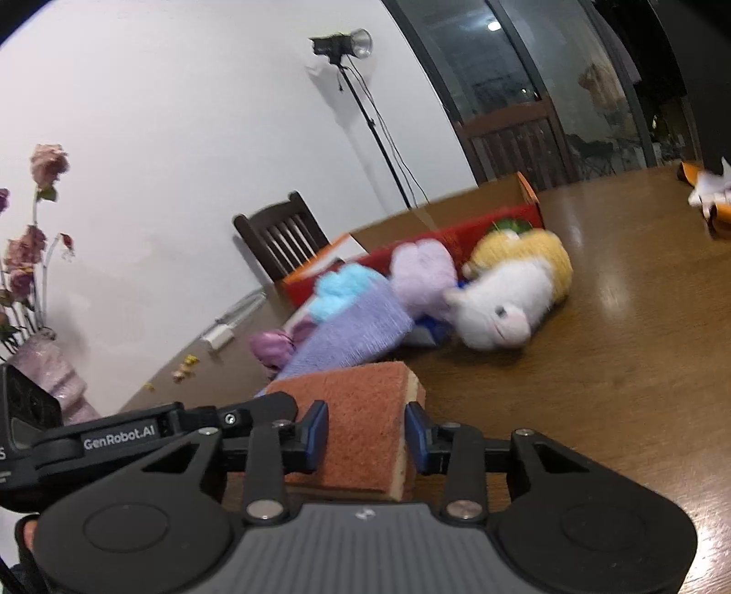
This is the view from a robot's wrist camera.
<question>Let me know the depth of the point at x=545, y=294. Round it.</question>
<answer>I'd estimate 22 centimetres.</answer>
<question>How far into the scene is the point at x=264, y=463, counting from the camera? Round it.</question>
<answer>Estimated at 7 centimetres.</answer>
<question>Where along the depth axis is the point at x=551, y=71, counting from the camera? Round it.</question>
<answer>Roughly 129 centimetres from the viewpoint.</answer>
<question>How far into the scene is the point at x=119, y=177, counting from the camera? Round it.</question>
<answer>Maybe 65 centimetres.</answer>
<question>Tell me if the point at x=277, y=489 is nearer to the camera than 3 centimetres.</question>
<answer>No</answer>
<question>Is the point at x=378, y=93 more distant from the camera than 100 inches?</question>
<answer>No</answer>
